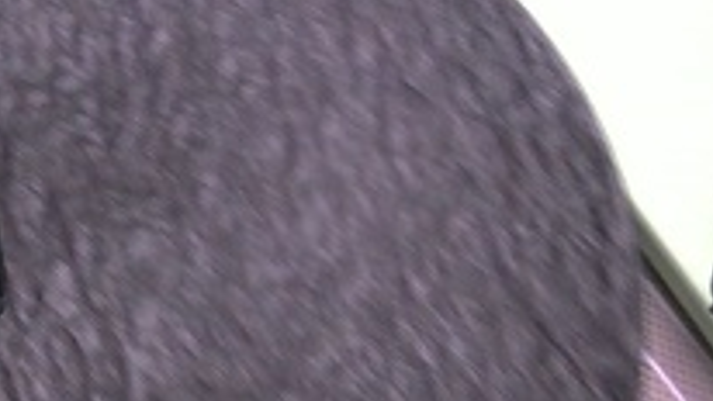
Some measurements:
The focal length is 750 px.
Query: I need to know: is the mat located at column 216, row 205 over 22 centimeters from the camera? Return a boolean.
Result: false
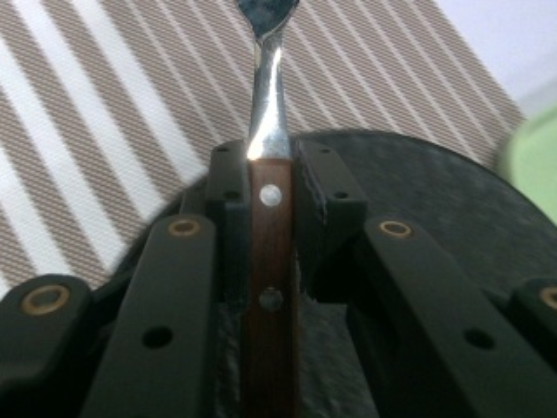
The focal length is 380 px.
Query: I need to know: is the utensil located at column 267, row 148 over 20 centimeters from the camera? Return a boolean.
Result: false
